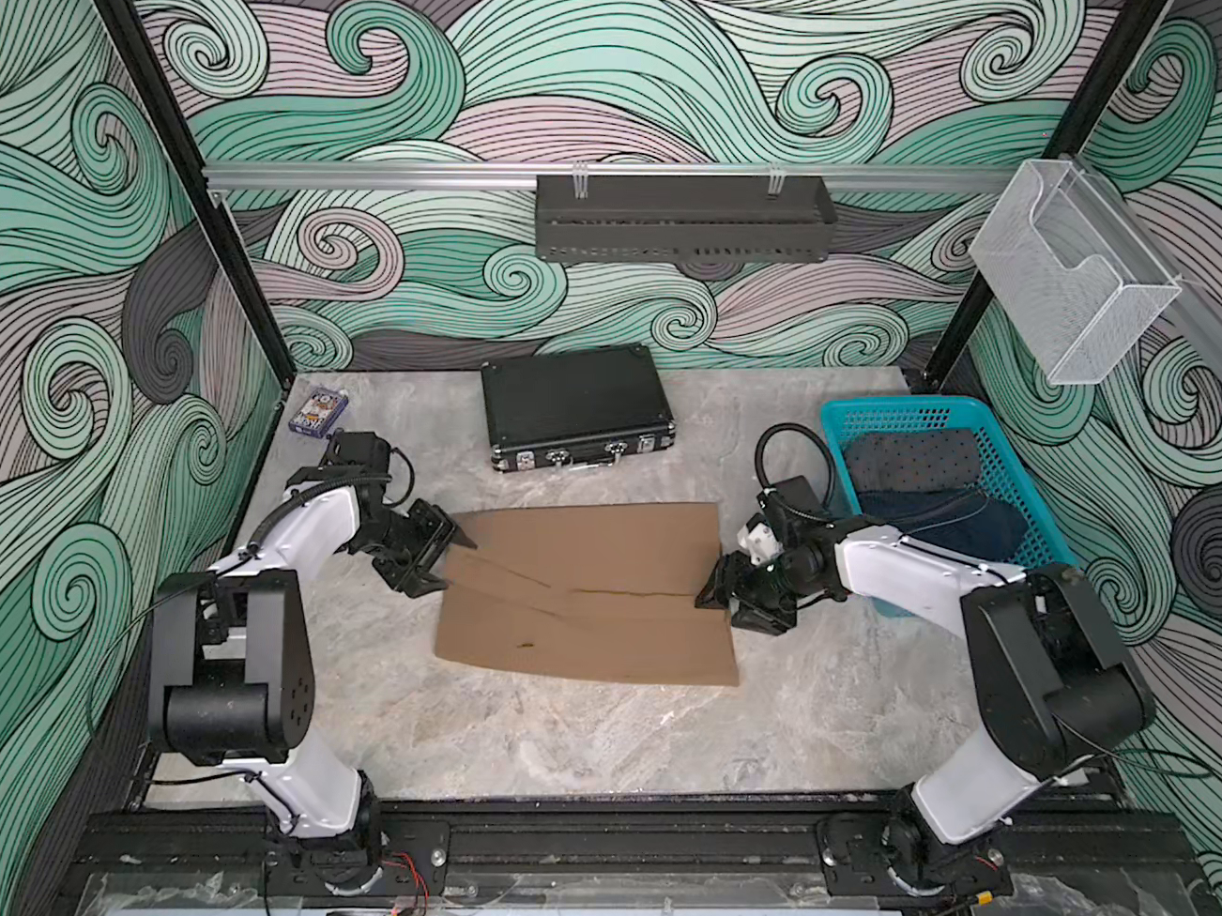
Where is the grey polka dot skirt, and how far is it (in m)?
(930, 459), 1.030 m
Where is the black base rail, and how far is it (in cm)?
(121, 843), 76.7 cm
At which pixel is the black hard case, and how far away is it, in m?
(566, 408), 1.129 m
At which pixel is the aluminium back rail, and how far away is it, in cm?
(221, 175), 96.7 cm
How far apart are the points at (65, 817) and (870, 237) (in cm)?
129.0
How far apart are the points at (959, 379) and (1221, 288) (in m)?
0.492
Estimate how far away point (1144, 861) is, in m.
0.758
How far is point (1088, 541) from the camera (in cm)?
92.0
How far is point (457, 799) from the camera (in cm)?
80.5
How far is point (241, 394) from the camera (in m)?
1.133
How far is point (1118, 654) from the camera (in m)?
0.478
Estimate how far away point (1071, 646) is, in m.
0.516
